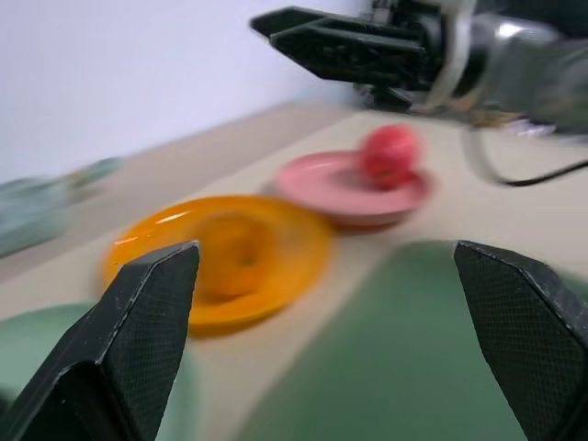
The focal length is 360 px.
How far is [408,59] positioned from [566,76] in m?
0.118

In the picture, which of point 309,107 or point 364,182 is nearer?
point 364,182

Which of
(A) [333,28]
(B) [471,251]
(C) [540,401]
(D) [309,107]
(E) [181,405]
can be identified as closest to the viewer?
(C) [540,401]

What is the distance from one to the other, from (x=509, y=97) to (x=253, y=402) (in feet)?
0.835

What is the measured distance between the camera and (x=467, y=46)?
0.207m

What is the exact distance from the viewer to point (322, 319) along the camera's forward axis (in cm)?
27.1

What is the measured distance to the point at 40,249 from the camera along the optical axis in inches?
14.19

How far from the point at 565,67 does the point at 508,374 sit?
9.11 inches

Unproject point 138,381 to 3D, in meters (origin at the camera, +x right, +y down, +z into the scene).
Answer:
(-0.028, 0.029, 0.064)

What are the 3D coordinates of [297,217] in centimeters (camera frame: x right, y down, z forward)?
(0.3, -0.5, 37.5)

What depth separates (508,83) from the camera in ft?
0.761

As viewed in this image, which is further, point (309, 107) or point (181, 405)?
point (309, 107)

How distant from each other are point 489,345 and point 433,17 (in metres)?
0.193

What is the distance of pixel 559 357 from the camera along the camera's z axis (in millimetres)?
62

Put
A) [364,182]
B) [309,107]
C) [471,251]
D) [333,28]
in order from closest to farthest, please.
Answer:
[471,251] → [333,28] → [364,182] → [309,107]

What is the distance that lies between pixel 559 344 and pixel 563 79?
23.5 centimetres

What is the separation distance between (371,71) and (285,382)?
7.43 inches

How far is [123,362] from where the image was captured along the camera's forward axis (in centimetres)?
6.0

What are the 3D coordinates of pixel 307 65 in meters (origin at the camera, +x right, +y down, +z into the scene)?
(0.007, -0.080, 0.185)

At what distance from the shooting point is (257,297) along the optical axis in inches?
11.21

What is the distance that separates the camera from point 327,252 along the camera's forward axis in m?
0.316

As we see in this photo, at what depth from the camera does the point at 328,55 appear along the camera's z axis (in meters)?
0.181

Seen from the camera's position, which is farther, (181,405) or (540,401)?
(181,405)
